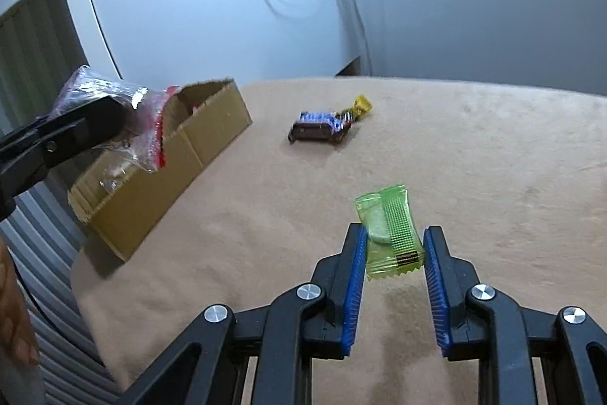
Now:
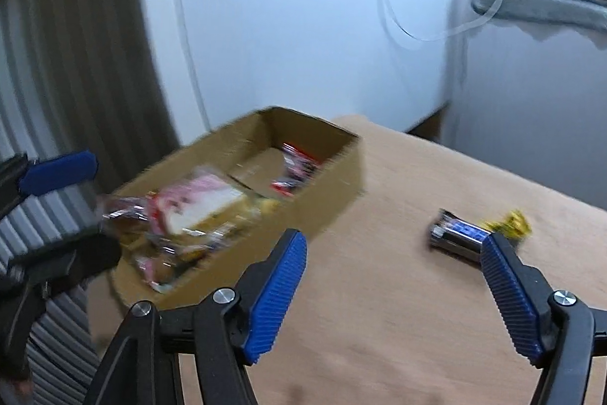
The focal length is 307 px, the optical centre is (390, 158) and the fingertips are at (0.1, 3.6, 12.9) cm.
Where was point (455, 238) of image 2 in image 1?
[304, 126]
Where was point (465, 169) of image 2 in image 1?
[333, 85]
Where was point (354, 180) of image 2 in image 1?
[233, 111]
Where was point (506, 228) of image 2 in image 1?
[351, 110]
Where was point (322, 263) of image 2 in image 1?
[214, 172]
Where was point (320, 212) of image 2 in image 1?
[211, 141]
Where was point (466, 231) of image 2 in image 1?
[311, 118]
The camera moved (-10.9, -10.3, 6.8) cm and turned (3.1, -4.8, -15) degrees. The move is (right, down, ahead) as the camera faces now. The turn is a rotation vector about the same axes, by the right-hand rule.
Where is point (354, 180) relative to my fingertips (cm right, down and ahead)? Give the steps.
Match in image 1: (233, 111)
Lens distortion: too large to triangulate
Estimated depth ~ 29.6 cm
Right of the camera = (x - centre x) * depth / focal length = (354 - 390) * 29.6 / 307 = -3.5 cm
Down from the camera = (y - centre y) * depth / focal length = (180 - 158) * 29.6 / 307 = 2.1 cm
Offset = (right, down, depth) - fingertips = (-3.5, 2.1, 29.6) - (0.1, 3.6, 12.9) = (-3.6, -1.5, 16.7) cm
Between the fingers? no
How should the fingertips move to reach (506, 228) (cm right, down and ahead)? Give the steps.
Match in image 1: (351, 110)
Lens distortion: too large to triangulate
Estimated depth ~ 25.8 cm
Right of the camera ~ 10.5 cm
Down from the camera ~ 6.4 cm
Offset = (right, down, depth) - fingertips = (10.5, 6.4, 25.8) - (0.1, 3.6, 12.9) = (10.4, 2.8, 12.9) cm
Between the fingers? no
